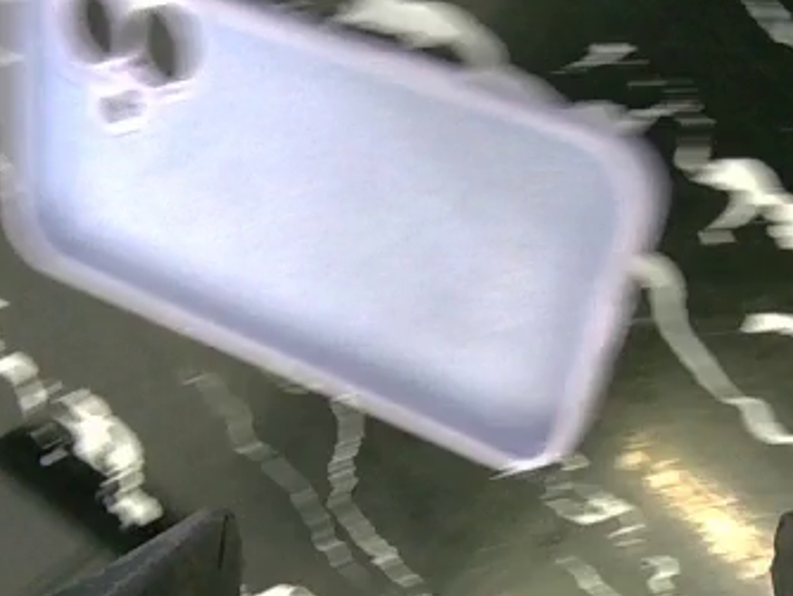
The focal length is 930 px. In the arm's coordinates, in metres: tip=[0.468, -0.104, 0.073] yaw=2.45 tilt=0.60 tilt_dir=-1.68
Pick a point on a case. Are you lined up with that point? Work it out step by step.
Case: pixel (321, 226)
Going straight down, the gripper lands at: (612, 400)
Gap right in the image: about -0.069 m
Gap up in the image: about 0.034 m
Image right, in the arm's axes = (cos(yaw), sin(yaw)) = (cos(2.45), sin(2.45)) = (-0.770, 0.638)
Image up, in the arm's axes = (-sin(yaw), cos(yaw)) = (-0.638, -0.770)
Move = gap right * image right + gap up * image up = -0.069 * (-0.770, 0.638) + 0.034 * (-0.638, -0.770) = (0.031, -0.070) m
Goal = tip + move = (0.468, -0.104) + (0.031, -0.070) = (0.499, -0.174) m
Length of the move = sqrt(0.031^2 + (-0.070)^2) = 0.077 m
Lined up (within 0.02 m)? 0.077 >= 0.02, so no
